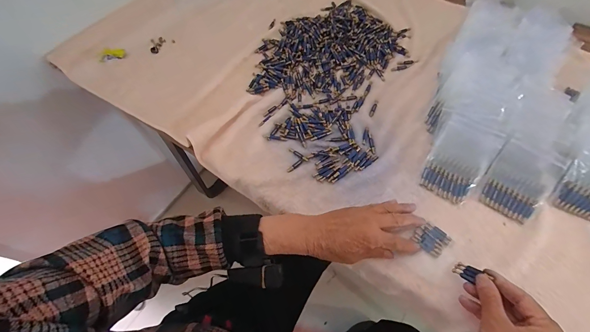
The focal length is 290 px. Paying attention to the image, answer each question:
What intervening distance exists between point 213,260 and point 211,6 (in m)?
0.625

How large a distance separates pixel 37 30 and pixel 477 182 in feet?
2.988

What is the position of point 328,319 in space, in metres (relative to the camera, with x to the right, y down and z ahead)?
(0.119, 0.547, 1.016)

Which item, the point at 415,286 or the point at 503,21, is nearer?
the point at 415,286

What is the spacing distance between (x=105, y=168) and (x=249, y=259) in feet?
2.426

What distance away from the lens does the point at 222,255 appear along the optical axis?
349 mm

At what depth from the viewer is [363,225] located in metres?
0.351

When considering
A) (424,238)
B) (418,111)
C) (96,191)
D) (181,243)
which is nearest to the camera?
(181,243)

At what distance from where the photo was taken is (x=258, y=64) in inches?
22.80

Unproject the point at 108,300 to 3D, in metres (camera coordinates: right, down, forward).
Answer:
(-0.184, 0.133, 0.281)

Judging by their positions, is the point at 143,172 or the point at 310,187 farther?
the point at 143,172

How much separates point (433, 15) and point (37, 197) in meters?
1.178

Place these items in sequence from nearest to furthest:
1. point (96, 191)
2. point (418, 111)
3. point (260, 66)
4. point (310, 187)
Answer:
point (310, 187) → point (418, 111) → point (260, 66) → point (96, 191)

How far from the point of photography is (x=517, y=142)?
0.418 m

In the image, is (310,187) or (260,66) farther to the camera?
(260,66)

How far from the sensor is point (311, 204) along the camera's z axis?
42.5 centimetres

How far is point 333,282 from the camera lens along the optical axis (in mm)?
1086

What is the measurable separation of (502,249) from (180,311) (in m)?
0.542

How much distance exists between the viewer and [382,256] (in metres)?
0.369

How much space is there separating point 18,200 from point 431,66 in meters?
1.139

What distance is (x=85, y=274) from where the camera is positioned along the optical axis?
0.893 ft

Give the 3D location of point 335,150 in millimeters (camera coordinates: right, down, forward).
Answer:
(66, -26, 463)

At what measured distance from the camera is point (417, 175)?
1.433 feet
